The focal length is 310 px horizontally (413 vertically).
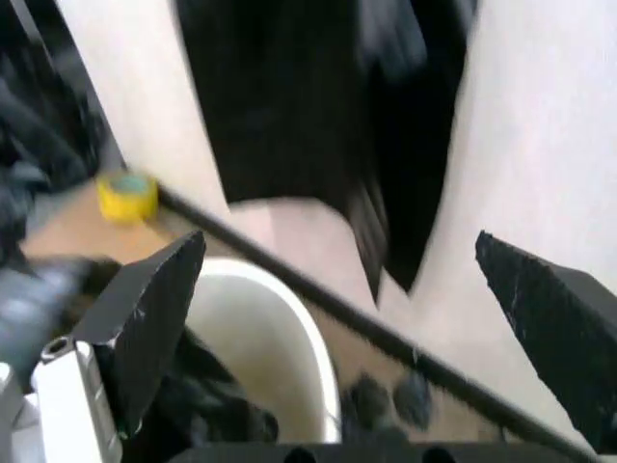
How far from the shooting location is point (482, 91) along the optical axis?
0.281m

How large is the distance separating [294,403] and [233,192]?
234mm

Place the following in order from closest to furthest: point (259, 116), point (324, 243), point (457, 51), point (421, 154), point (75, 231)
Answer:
point (457, 51) → point (421, 154) → point (259, 116) → point (324, 243) → point (75, 231)

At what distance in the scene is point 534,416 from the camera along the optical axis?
450mm

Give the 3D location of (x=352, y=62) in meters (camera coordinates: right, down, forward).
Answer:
(0.045, -0.122, 0.297)

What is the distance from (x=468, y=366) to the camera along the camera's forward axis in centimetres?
47.7

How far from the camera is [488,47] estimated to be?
26.2 cm

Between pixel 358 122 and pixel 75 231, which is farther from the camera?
pixel 75 231

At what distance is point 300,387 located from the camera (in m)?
0.362

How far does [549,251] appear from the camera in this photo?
31.6 centimetres

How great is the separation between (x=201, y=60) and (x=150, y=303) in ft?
0.959

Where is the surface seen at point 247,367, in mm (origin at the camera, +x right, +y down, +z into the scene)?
(-76, 131, 414)

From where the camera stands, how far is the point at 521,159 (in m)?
0.290

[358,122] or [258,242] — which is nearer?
[358,122]

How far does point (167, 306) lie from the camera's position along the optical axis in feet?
0.313

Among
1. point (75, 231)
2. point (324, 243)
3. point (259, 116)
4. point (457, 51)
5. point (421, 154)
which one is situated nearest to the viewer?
point (457, 51)

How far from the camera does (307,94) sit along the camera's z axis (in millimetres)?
355

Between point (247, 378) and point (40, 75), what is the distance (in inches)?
36.74

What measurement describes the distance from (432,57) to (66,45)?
49.92 inches

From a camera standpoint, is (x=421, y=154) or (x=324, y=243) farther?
(x=324, y=243)

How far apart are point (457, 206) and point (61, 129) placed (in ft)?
3.252

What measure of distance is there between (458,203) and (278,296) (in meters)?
0.215

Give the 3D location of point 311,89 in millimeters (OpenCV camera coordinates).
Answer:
(8, -120, 348)
